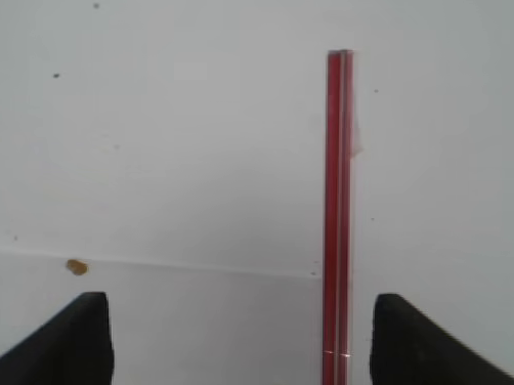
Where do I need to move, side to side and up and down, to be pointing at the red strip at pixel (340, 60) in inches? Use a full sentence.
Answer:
Centering the claw on the red strip at pixel (340, 60) means moving it 1.7 in to the right and 1.9 in up.
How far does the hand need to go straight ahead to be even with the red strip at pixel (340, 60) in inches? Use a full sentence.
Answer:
The forward distance from the fingertips along the approach axis to the red strip at pixel (340, 60) is 4.6 in.
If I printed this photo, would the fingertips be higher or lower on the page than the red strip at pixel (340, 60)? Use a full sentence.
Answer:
The fingertips are lower in the photo.
